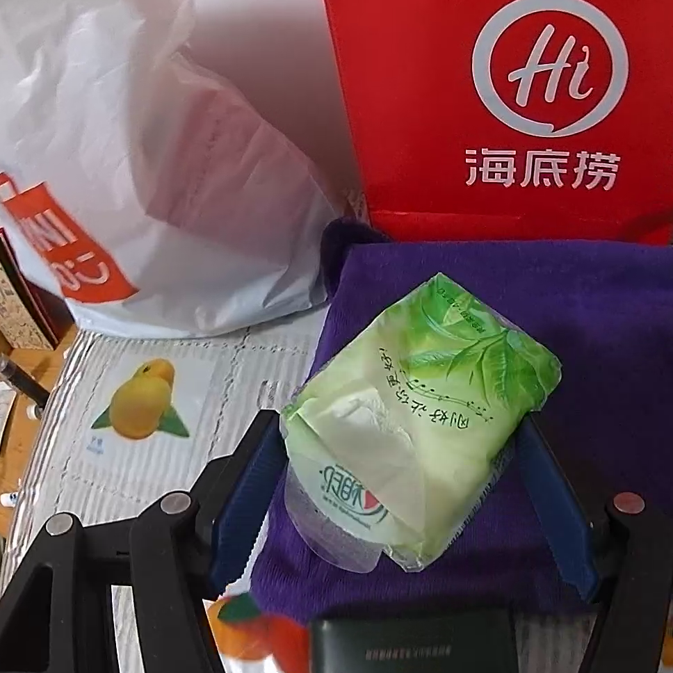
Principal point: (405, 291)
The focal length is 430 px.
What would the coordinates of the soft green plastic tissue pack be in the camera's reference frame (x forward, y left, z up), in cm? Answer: (10.4, 0.1, -3.1)
